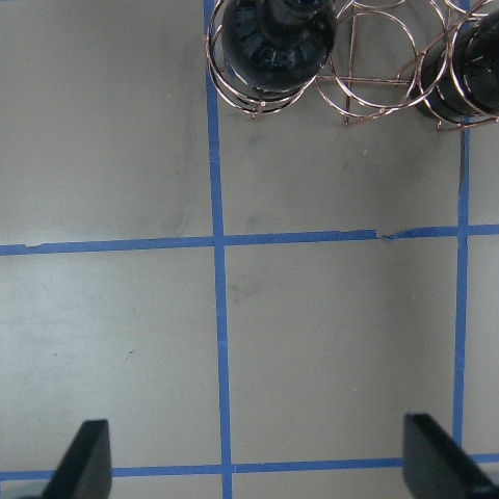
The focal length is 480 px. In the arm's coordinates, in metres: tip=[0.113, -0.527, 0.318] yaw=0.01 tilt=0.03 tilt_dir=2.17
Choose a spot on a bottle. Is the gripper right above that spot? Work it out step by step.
Bottle: pixel (276, 41)
Spot straight below the gripper: (236, 287)
Offset right in the picture ≈ 0.022 m
Offset up in the picture ≈ 0.170 m
Picture right, in the arm's axes = (cos(yaw), sin(yaw)) = (cos(0.01), sin(0.01)) = (1.000, 0.010)
Picture up, in the arm's axes = (-sin(yaw), cos(yaw)) = (-0.010, 1.000)
Move = offset right × picture right + offset up × picture up = 0.022 × (1.000, 0.010) + 0.170 × (-0.010, 1.000) = (0.020, 0.170) m
Goal = tip + move = (0.113, -0.527) + (0.020, 0.170) = (0.133, -0.357) m
Length of the move = √(0.020² + 0.170²) = 0.171 m
Lined up (within 0.02 m)? 0.171 ≥ 0.02, so no
